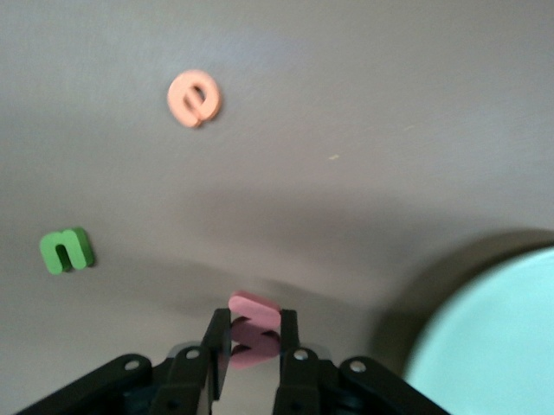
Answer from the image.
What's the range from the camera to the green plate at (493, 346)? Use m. Depth: 0.206 m.
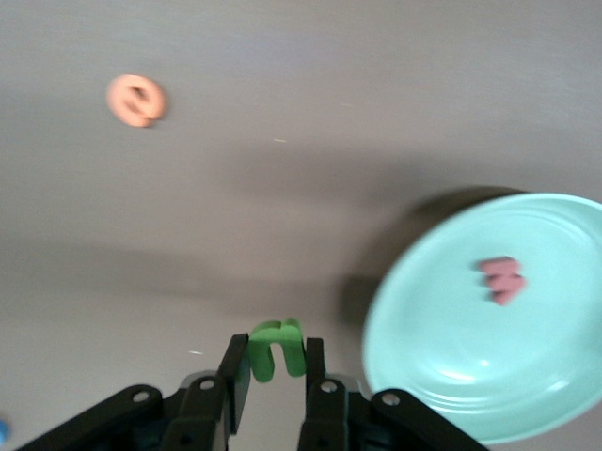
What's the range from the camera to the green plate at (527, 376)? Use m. Depth: 0.281 m.
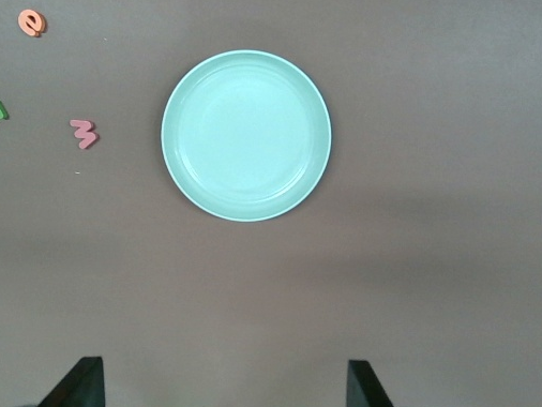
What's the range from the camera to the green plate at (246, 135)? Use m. Depth: 0.504 m.
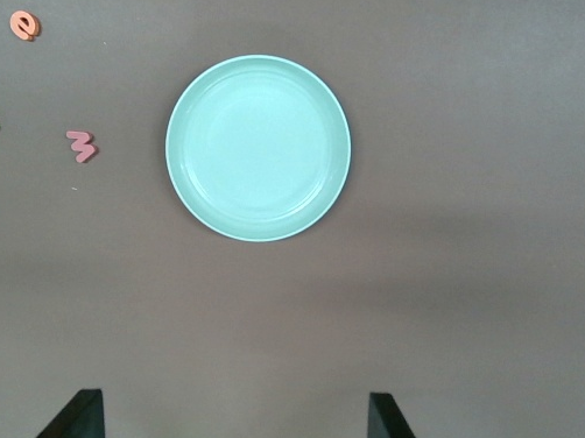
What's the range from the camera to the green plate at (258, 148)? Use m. Depth: 0.504 m.
